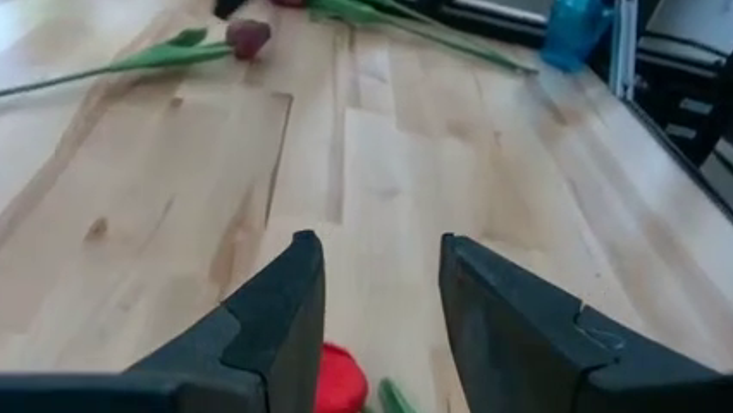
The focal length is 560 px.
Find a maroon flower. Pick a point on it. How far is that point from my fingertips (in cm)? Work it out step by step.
Where the fingertips would meet: at (387, 257), depth ≈ 11.0 cm
Maroon flower: at (250, 38), depth ≈ 48.9 cm
Ahead = object depth - fingertip depth = 48.9 - 11.0 = 37.9 cm
Right of the fingertips ≈ -8.5 cm
Down from the fingertips ≈ -12.5 cm
Straight-line distance = √(ahead² + right² + down²) = √(37.9² + (-8.5)² + (-12.5)²) = 40.8 cm
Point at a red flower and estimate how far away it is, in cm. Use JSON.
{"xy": [334, 388], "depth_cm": 21.2}
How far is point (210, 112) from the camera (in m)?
0.407
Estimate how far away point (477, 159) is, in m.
0.443
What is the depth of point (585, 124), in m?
0.554
